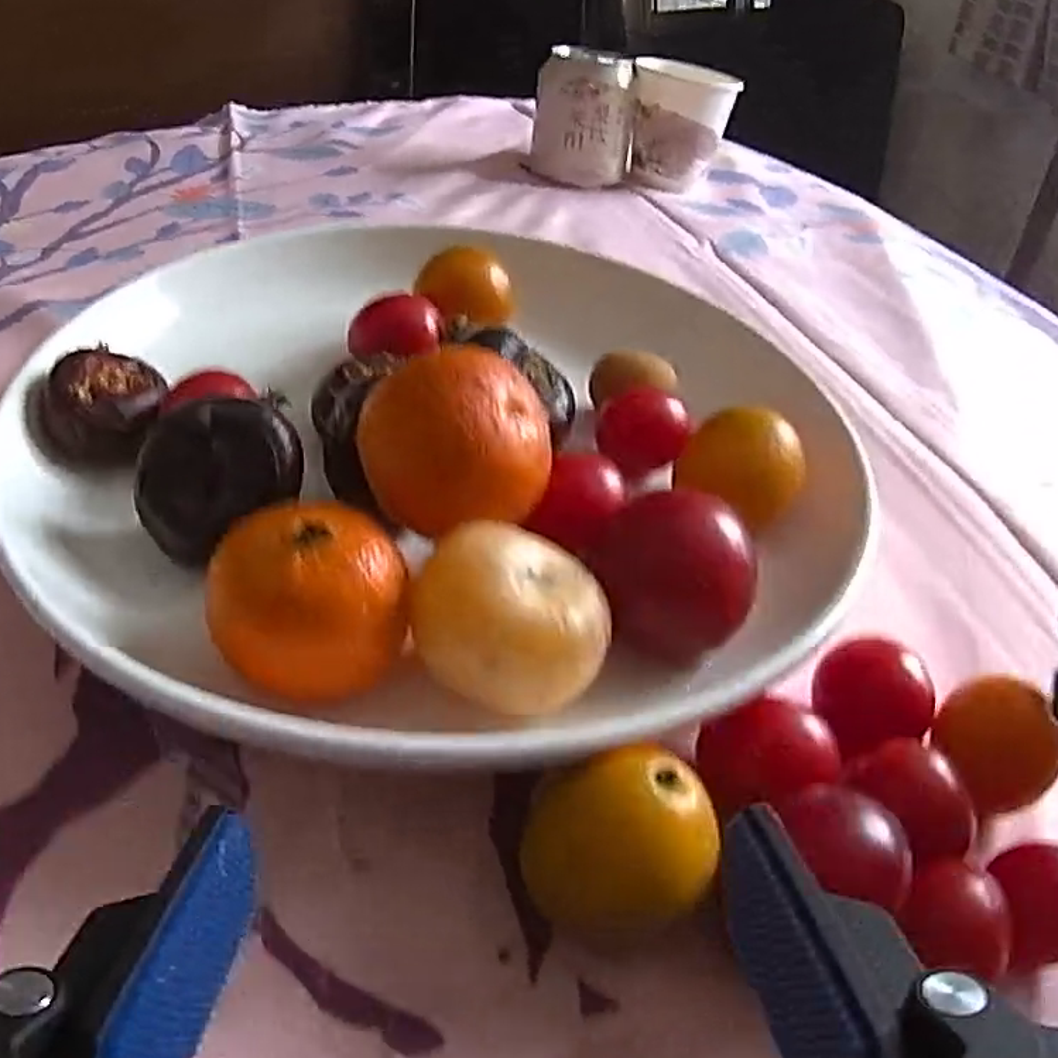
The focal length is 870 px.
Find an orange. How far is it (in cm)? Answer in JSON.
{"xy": [305, 584], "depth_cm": 16.9}
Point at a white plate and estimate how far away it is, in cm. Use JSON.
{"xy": [267, 310], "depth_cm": 30.5}
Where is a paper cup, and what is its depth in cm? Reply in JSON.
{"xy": [682, 105], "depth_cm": 48.9}
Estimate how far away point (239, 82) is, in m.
1.026
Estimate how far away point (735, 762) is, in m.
0.177
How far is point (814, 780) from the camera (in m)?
0.173
